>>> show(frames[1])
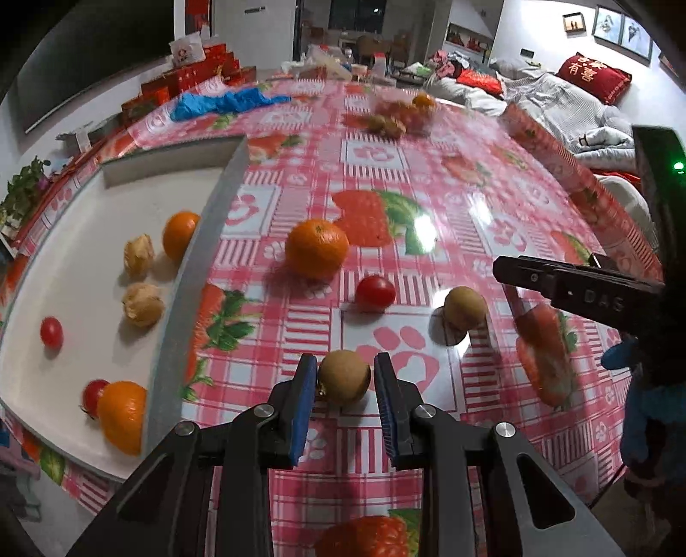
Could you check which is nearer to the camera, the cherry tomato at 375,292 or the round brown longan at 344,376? Going with the round brown longan.
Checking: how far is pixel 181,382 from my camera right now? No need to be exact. Approximately 11 cm.
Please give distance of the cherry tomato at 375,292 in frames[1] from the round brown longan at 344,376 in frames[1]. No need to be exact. Estimated: 6 cm.
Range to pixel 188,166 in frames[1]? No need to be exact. It's roughly 23 cm from the lens.
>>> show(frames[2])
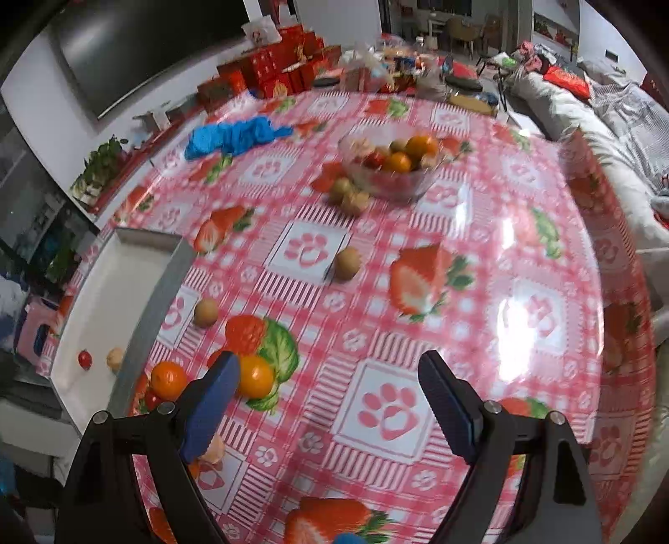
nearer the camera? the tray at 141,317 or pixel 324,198 The tray at 141,317.
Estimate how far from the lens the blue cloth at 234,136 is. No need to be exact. Somewhere near 40 cm.
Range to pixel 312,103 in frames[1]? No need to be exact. Close to 40 cm.
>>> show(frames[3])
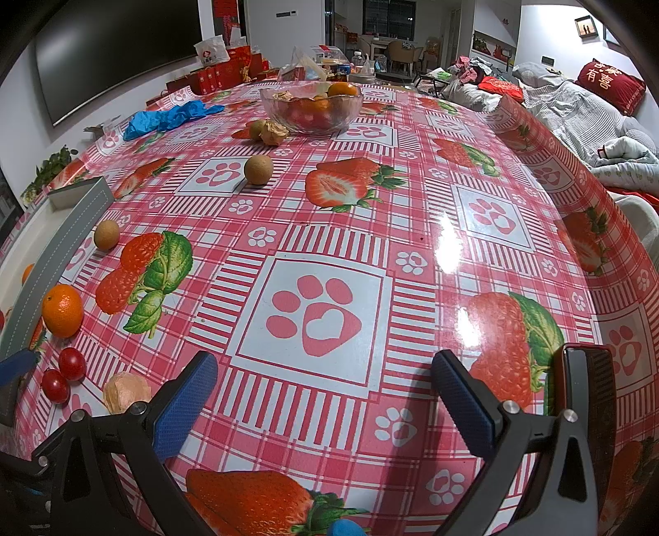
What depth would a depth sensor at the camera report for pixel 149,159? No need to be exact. It's about 26 cm away.
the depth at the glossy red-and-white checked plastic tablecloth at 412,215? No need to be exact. Roughly 17 cm from the viewpoint.
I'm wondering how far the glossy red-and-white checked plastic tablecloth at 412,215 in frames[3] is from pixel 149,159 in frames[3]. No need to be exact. approx 34 cm
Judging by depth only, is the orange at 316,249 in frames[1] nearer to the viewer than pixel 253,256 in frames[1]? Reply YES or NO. YES.
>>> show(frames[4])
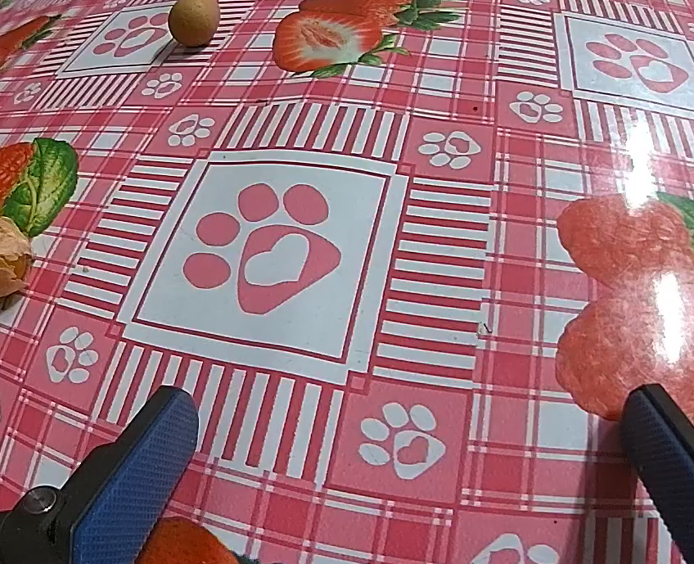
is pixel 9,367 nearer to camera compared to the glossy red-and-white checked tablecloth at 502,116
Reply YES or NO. YES.
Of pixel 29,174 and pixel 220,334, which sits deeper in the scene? Pixel 29,174, by depth.
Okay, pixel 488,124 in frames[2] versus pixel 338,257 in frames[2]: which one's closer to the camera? The closer one is pixel 338,257 in frames[2].
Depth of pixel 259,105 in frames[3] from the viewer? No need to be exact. The camera is 36 cm from pixel 259,105 in frames[3].
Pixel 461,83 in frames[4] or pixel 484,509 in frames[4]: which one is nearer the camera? The closer one is pixel 484,509 in frames[4].
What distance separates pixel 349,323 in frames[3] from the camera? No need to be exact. That's 13 cm.
